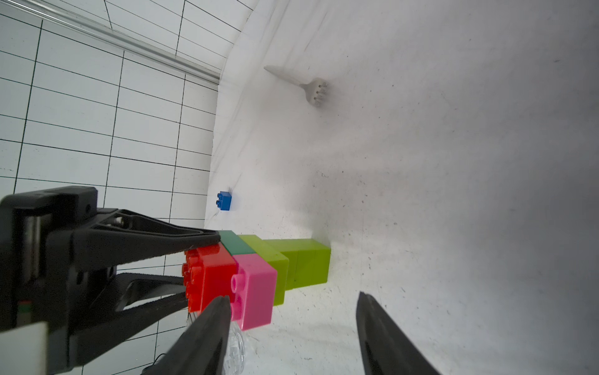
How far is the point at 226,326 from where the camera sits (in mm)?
92

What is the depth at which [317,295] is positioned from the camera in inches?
8.20

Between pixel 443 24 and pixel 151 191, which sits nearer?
pixel 443 24

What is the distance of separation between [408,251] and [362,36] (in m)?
0.177

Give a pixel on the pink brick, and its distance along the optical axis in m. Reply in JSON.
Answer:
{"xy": [256, 292], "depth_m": 0.126}

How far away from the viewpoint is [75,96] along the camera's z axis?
1.833ft

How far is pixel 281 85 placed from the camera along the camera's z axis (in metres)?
0.318

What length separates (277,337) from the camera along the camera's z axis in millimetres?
258

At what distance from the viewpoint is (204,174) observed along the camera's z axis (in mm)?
737

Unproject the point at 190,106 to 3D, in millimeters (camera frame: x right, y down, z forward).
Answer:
(-346, -257, 716)

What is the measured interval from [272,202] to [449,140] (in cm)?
22.3

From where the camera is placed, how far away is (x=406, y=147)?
14.8 cm

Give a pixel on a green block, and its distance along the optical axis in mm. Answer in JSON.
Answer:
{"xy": [301, 263], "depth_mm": 184}

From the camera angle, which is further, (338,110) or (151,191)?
(151,191)

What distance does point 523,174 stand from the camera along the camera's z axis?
99 millimetres

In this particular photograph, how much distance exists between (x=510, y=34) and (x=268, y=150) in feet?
0.900

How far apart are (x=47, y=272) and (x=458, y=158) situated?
0.773 feet

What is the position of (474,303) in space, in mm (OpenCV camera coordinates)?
(96, 57, 109)

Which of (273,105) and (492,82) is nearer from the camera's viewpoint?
(492,82)
